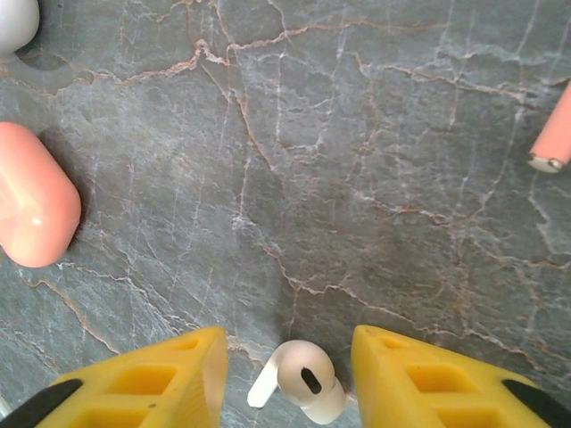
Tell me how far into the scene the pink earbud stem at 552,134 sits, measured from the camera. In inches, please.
roughly 2.5in
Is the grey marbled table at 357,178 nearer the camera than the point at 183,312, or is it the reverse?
the grey marbled table at 357,178
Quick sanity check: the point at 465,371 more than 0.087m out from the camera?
no
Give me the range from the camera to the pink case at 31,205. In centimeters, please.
roughly 13.3cm
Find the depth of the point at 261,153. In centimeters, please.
roughly 10.0cm
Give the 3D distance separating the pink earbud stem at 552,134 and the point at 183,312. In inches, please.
roughly 4.6in
